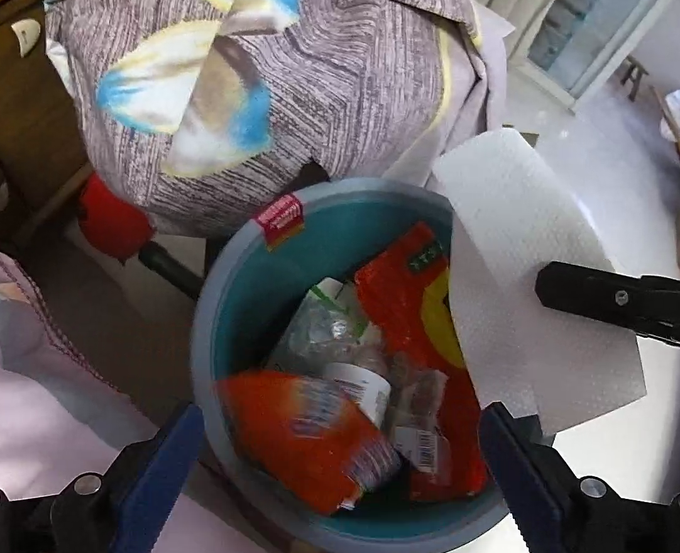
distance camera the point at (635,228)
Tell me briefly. Around 105.3cm.
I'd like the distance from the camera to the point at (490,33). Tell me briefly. Looks like 35.0cm.
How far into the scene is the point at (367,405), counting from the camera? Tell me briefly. The camera is 23.0cm from the point at (367,405).
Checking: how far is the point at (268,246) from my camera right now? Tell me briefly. Approximately 23.8cm.
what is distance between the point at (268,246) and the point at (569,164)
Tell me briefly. Approximately 121.3cm.
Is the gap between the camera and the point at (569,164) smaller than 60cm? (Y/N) N
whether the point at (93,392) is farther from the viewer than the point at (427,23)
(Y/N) N
